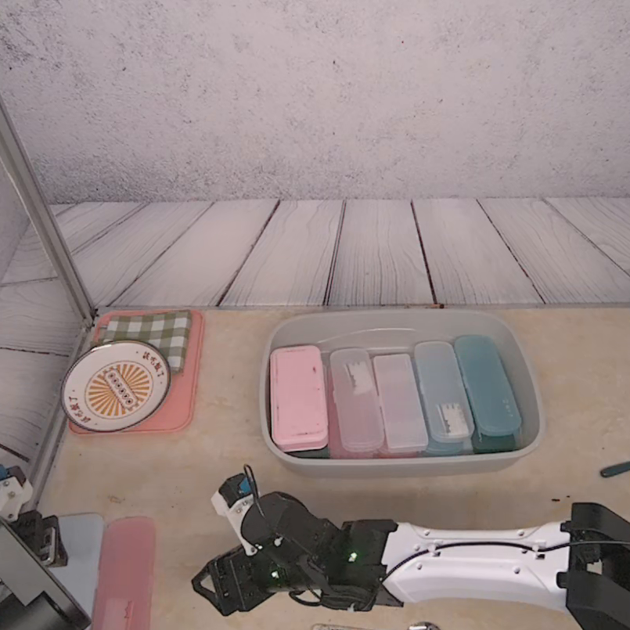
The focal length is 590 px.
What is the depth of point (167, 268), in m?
1.195
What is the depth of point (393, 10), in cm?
84.4
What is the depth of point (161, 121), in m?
0.968
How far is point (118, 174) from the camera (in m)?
1.038
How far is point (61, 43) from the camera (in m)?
0.872
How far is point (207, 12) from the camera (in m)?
0.845
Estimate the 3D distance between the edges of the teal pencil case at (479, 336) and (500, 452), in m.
0.232
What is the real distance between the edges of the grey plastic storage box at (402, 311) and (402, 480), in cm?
31.9
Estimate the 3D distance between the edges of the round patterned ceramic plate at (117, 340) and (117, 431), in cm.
18.1
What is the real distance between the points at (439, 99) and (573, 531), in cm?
71.7
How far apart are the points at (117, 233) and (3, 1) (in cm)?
40.5
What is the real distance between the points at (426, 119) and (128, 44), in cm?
46.9
